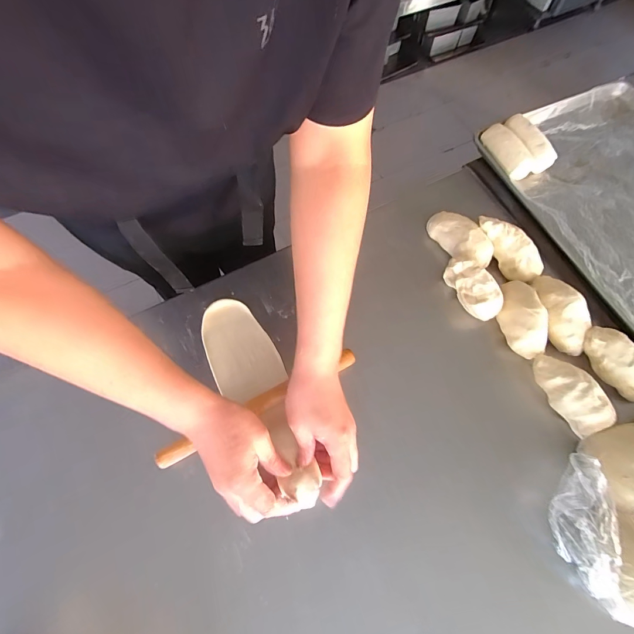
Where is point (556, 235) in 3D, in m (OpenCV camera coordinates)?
(0.426, -0.146, 0.592)

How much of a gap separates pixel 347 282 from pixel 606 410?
0.396 meters

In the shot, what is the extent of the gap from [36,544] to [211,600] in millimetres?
233

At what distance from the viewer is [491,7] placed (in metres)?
2.040

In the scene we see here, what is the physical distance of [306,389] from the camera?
0.386m

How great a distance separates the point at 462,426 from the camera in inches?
21.15

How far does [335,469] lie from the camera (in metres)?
0.384

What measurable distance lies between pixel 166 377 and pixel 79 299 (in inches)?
4.52

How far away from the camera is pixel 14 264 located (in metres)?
0.293

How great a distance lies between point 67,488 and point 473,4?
9.447ft

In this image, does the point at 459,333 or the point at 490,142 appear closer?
the point at 459,333

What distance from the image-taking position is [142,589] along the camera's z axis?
0.412m

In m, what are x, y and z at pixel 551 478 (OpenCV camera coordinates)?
(0.326, 0.224, 0.461)

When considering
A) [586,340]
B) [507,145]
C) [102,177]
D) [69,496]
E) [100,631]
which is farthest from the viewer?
[507,145]

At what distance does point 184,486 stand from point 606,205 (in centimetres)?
88.8

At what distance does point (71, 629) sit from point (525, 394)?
66.5 centimetres

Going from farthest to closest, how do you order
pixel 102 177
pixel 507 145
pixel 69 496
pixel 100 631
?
pixel 507 145, pixel 69 496, pixel 100 631, pixel 102 177

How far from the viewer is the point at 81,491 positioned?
0.454m

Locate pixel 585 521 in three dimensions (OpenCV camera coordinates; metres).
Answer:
(0.311, 0.237, 0.385)

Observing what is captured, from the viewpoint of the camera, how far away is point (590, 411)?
0.444 m

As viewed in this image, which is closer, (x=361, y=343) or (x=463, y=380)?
(x=463, y=380)

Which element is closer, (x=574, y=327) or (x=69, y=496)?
(x=69, y=496)

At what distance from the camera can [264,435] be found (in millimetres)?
388
